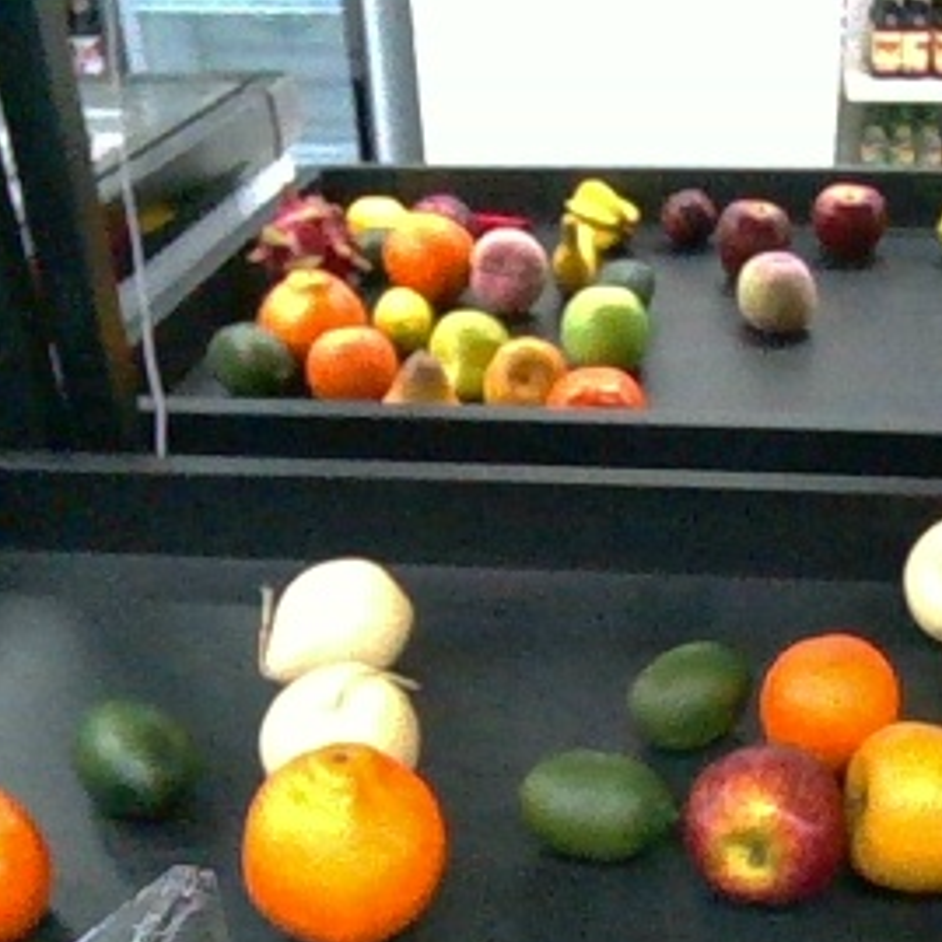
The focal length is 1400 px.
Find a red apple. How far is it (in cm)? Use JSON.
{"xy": [761, 814], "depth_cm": 67.6}
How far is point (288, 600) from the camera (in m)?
0.844
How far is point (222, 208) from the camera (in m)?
1.635
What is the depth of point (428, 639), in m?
0.922
